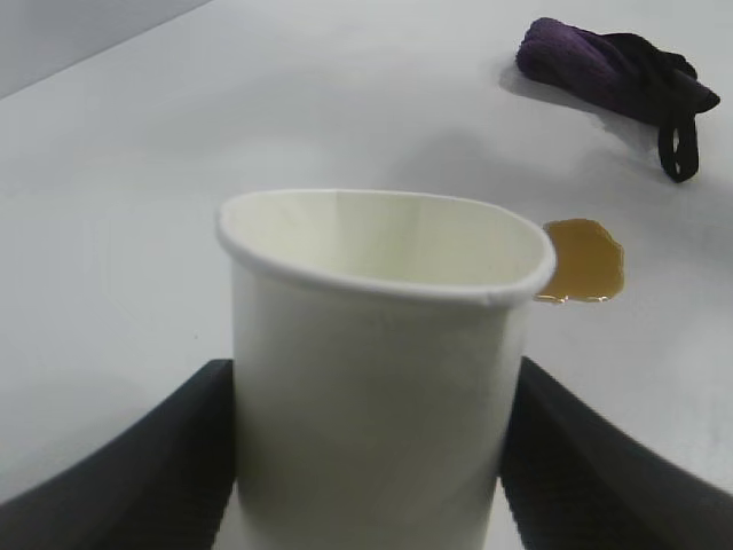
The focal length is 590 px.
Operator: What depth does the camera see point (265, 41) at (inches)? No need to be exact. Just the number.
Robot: 15
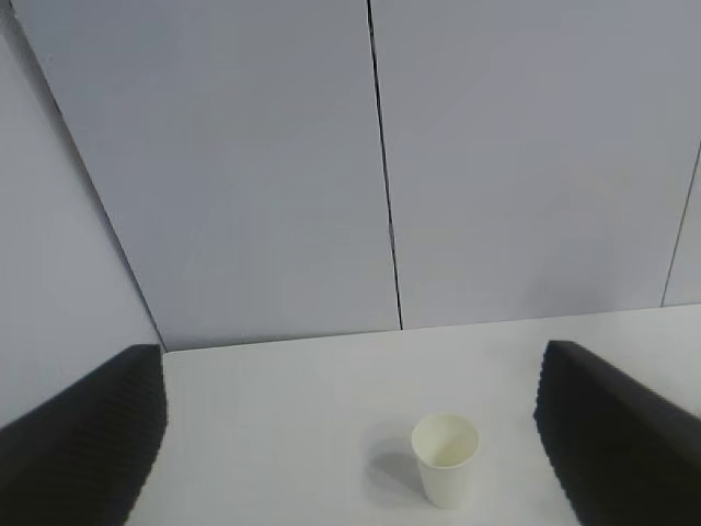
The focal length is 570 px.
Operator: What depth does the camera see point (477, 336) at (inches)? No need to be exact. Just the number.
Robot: 35
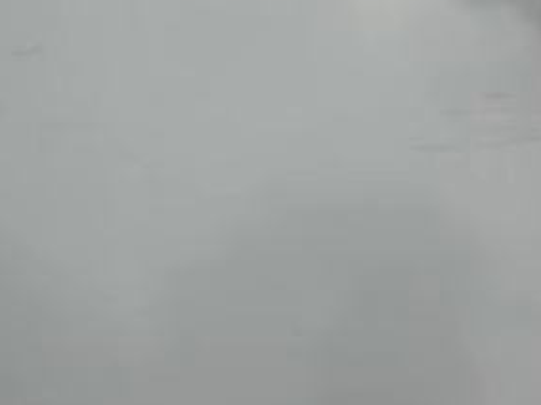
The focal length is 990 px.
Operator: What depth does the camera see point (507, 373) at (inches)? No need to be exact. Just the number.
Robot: 15
